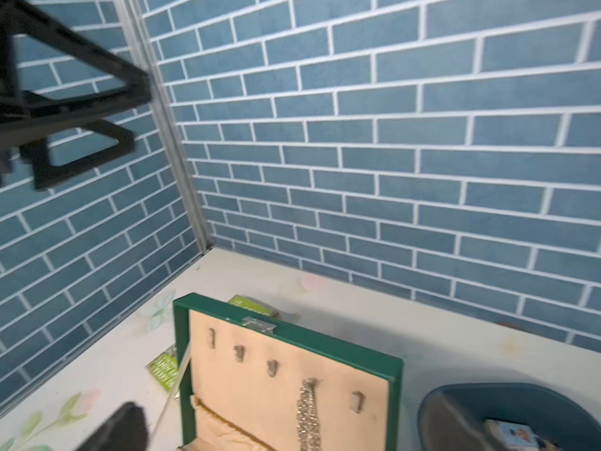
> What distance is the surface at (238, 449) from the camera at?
Roughly 0.316 meters from the viewpoint.
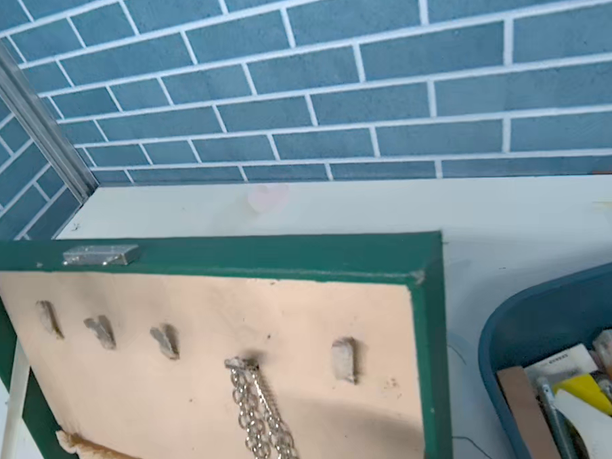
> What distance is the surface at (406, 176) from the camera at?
Roughly 0.526 meters from the viewpoint.
